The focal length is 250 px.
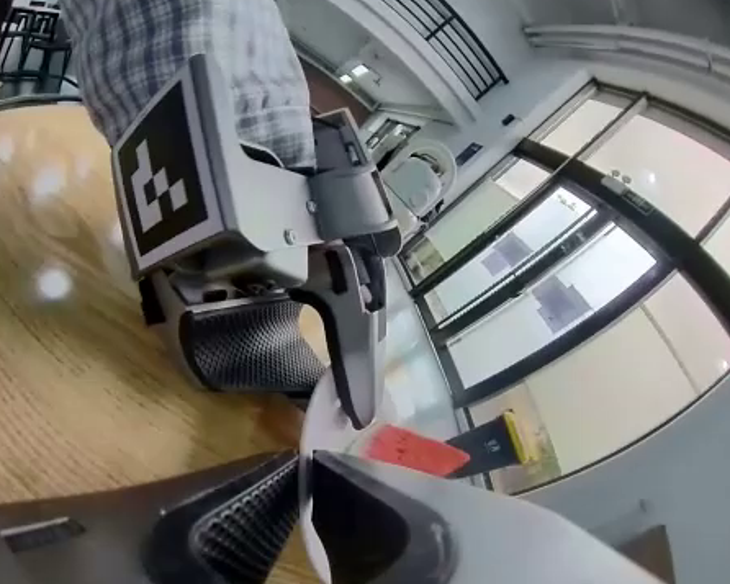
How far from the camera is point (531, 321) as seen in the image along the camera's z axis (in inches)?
86.76

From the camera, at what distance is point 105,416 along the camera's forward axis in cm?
6.1

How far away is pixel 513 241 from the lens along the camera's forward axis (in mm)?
2740

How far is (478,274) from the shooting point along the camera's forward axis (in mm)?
2879

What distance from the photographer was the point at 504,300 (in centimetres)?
245.6

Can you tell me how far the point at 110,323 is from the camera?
0.283 ft

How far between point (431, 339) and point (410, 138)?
176.57 inches

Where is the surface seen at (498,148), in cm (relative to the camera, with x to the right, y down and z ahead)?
(189.6, -199.9, 321.5)

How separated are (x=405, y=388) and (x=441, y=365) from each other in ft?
3.247

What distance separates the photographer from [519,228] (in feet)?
9.013

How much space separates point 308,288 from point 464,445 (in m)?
2.022

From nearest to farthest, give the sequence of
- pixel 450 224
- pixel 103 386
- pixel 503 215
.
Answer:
1. pixel 103 386
2. pixel 503 215
3. pixel 450 224

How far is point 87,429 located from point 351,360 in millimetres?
132

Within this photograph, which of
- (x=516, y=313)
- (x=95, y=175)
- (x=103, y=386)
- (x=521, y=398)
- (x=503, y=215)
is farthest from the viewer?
(x=503, y=215)

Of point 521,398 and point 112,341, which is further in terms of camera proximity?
point 521,398

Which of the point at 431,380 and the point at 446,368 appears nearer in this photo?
the point at 431,380

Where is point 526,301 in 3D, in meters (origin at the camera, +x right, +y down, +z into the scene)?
(1.582, 0.054, 2.335)

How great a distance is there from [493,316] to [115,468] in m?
2.840

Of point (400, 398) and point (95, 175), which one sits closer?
point (95, 175)

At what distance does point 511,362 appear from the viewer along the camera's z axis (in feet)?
7.024

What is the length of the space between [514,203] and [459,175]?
2.830 feet

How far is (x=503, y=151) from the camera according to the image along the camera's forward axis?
324.9cm

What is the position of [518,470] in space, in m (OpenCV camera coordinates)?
(1.304, 1.332, 1.595)
